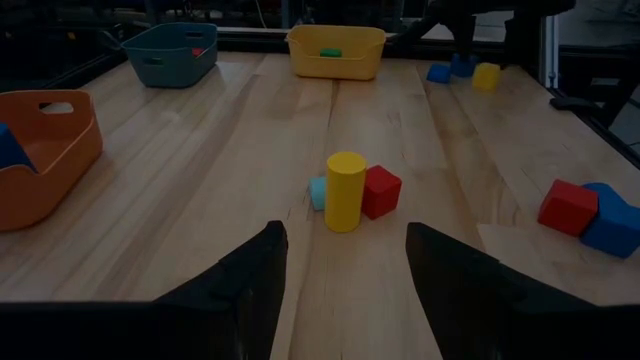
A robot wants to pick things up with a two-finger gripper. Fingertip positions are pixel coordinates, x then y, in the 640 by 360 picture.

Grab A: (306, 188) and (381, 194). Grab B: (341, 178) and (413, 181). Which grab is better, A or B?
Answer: A

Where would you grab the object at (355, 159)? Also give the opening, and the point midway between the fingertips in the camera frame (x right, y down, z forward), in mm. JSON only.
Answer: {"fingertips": [[311, 192], [376, 197]], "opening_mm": 51, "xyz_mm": [16, 9, 251]}

